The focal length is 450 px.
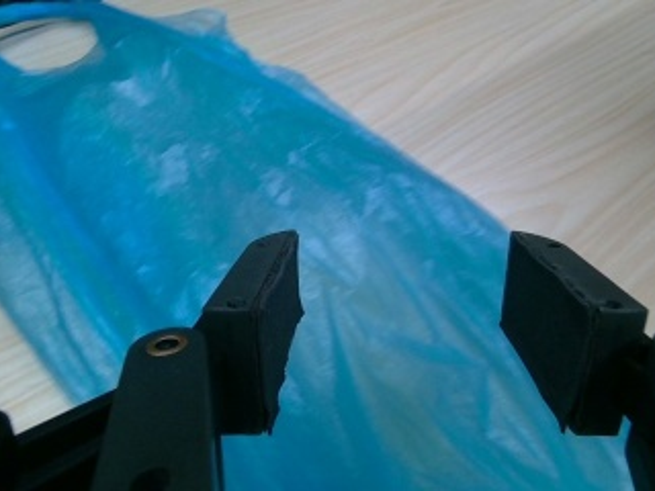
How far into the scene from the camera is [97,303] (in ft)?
0.636

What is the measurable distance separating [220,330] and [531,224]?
0.604 feet

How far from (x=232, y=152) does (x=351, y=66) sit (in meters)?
0.116

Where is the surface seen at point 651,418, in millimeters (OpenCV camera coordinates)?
(48, 26, 61)

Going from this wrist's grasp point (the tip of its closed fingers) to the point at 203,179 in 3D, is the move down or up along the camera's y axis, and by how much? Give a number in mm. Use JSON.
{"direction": "up", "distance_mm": 41}

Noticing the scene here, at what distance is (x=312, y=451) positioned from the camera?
0.164 m

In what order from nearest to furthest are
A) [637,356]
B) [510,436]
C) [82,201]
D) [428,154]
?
[637,356] → [510,436] → [82,201] → [428,154]

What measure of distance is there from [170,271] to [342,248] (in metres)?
0.076

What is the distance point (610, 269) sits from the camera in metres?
0.195

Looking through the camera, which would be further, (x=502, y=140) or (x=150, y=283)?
(x=502, y=140)

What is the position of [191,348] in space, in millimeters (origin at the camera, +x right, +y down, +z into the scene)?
(-21, 16, 70)

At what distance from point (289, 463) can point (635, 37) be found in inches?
13.87

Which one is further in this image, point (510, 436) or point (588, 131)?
point (588, 131)

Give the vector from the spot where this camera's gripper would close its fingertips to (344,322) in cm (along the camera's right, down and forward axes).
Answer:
(-1.2, 2.5, 7.6)

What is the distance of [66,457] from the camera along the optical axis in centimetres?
6.5

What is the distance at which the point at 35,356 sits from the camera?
7.72 inches

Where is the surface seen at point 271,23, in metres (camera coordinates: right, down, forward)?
(-0.042, -0.167, 0.338)

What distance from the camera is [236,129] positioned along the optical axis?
24.2 centimetres

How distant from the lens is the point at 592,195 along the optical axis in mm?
220

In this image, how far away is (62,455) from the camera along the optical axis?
0.066m

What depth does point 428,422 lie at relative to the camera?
0.166m

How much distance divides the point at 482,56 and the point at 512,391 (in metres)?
0.230

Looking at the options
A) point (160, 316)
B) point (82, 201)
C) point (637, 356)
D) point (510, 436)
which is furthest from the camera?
point (82, 201)

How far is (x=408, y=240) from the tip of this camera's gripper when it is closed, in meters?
0.096

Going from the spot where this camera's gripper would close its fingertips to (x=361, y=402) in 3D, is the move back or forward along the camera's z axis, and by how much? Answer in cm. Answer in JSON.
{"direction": "forward", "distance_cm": 5.9}

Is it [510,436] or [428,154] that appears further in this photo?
[428,154]

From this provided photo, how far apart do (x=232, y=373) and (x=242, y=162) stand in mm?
171
